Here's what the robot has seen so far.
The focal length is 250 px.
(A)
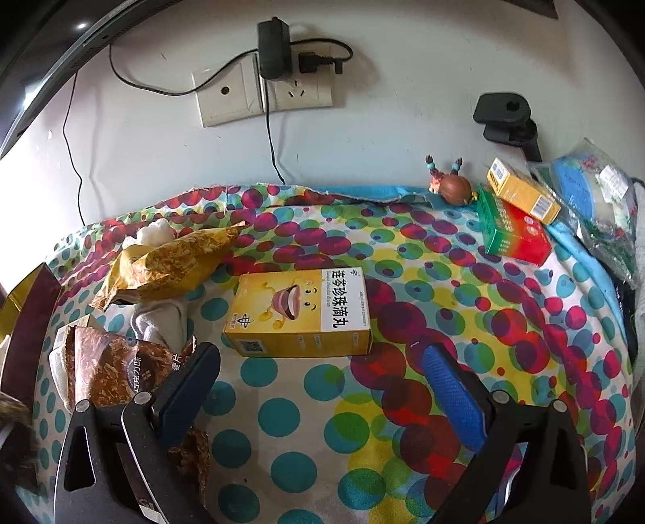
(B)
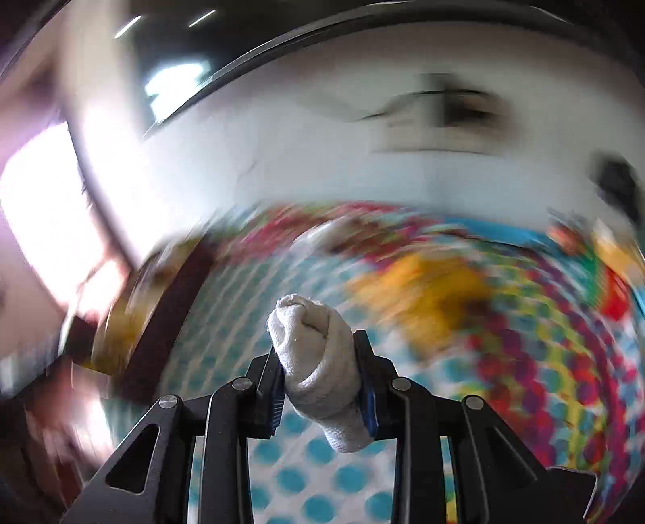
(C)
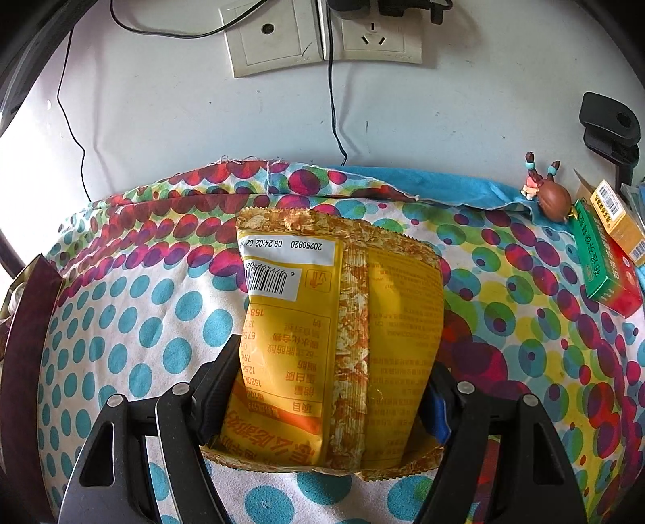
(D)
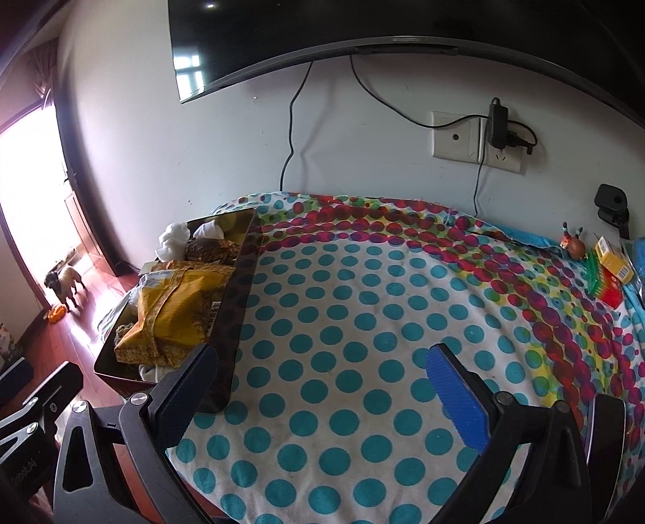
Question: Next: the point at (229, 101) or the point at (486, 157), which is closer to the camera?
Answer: The point at (486, 157)

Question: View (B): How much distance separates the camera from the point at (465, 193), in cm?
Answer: 32.3 centimeters

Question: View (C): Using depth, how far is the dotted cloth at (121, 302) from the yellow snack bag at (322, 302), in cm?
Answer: 19.3 centimeters

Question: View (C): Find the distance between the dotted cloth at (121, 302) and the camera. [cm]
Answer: 16.5 centimeters

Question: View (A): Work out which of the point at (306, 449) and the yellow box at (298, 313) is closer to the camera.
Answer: The point at (306, 449)

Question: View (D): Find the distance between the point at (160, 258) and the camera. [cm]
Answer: 28.0 centimeters

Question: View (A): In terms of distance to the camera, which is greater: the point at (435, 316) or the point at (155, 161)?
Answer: The point at (155, 161)

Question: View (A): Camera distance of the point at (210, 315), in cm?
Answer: 18.3 centimeters

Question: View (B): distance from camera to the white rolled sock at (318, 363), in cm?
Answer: 8.6 centimeters

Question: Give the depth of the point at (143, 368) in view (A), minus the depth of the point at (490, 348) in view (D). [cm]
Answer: -11.0 centimeters

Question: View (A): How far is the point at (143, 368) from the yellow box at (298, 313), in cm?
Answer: 9.5 centimeters

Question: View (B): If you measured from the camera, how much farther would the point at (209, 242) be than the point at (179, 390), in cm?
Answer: 19.1 centimeters

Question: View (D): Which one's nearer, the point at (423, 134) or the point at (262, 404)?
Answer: The point at (262, 404)

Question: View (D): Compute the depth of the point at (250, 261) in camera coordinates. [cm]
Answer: 34.7 centimeters

